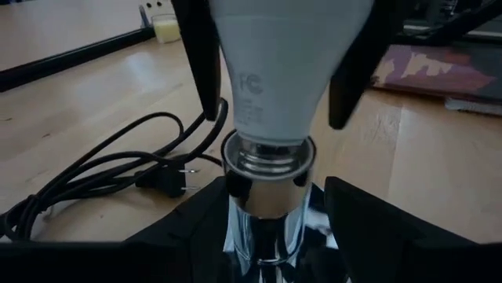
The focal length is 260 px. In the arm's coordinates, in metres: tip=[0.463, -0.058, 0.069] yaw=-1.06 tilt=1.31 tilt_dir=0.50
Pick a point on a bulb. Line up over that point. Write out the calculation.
Bulb: at (286, 38)
Spot straight below the gripper: (265, 273)
Gap right in the image ≈ -0.004 m
Gap up in the image ≈ -0.013 m, ignoring height (the point only appears above the landing spot because of the viewpoint)
Image right, in the arm's axes = (cos(yaw), sin(yaw)) = (cos(-1.06), sin(-1.06)) = (0.489, -0.872)
Image up, in the arm's axes = (-sin(yaw), cos(yaw)) = (0.872, 0.489)
Move = gap right × image right + gap up × image up = -0.004 × (0.489, -0.872) + (-0.013) × (0.872, 0.489) = (-0.013, -0.003) m
Goal = tip + move = (0.463, -0.058) + (-0.013, -0.003) = (0.450, -0.061) m
Distance to move = √((-0.013)² + (-0.003)²) = 0.013 m
Lined up before moving (within 0.02 m)? 0.013 < 0.02, so yes
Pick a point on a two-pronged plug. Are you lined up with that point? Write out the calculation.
Two-pronged plug: at (165, 179)
Spot straight below the gripper: (265, 273)
Gap right in the image ≈ -0.075 m
Gap up in the image ≈ 0.063 m
Image right, in the arm's axes = (cos(yaw), sin(yaw)) = (cos(-1.06), sin(-1.06)) = (0.489, -0.872)
Image up, in the arm's axes = (-sin(yaw), cos(yaw)) = (0.872, 0.489)
Move = gap right × image right + gap up × image up = -0.075 × (0.489, -0.872) + 0.063 × (0.872, 0.489) = (0.018, 0.096) m
Goal = tip + move = (0.463, -0.058) + (0.018, 0.096) = (0.481, 0.038) m
Distance to move = √(0.018² + 0.096²) = 0.098 m
Lined up (within 0.02 m)? 0.098 ≥ 0.02, so no
